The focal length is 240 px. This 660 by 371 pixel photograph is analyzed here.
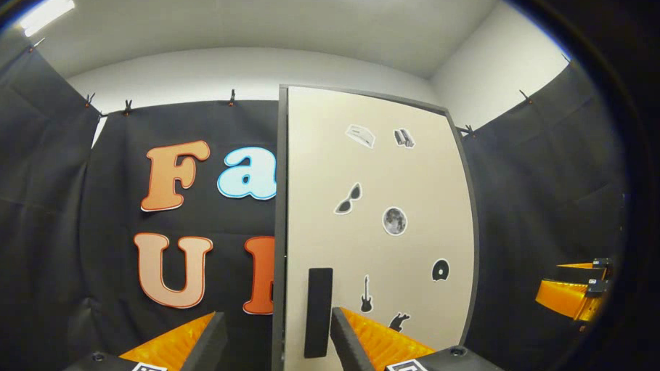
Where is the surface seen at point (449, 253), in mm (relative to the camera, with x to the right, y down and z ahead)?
(221, 126, 359)

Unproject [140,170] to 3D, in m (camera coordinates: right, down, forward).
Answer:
(-0.740, -0.090, 0.697)

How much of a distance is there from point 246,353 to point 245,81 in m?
1.844

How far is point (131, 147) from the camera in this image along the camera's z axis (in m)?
0.712

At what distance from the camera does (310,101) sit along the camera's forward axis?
1.342 feet

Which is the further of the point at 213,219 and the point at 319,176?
the point at 213,219

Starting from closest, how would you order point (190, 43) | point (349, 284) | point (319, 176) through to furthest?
point (349, 284) → point (319, 176) → point (190, 43)

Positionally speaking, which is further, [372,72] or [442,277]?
[372,72]

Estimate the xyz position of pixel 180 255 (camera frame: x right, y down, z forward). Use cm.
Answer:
(-50.6, 27.2, 64.0)

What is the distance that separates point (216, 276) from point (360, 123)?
2.251ft

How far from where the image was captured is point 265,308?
65.2 cm

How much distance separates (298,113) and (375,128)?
142 mm

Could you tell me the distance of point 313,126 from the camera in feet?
1.258

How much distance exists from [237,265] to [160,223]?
1.118 ft

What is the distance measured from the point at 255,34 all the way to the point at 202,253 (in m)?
2.032

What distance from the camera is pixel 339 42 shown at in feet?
5.858

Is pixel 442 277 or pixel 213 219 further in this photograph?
pixel 213 219

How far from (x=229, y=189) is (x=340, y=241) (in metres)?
0.599

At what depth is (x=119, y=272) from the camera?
54.7cm

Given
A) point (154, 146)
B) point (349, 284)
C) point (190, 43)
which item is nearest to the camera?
point (349, 284)

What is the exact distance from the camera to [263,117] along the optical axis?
959mm

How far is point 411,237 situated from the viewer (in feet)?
1.143

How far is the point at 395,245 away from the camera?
0.337m
